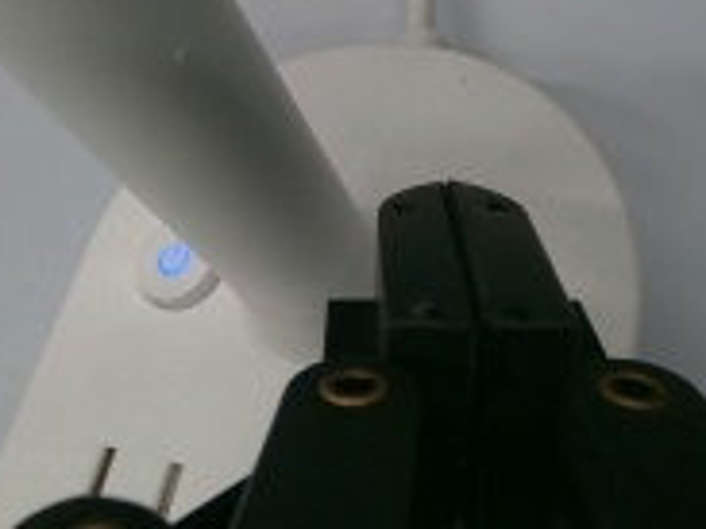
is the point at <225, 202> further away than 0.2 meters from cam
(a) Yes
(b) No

(b)

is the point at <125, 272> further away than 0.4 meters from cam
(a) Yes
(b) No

(b)

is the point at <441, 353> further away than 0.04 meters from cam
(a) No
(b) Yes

(b)

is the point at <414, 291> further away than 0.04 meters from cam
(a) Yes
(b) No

(a)

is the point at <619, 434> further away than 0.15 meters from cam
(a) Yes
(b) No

(b)

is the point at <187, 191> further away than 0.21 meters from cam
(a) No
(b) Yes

(a)

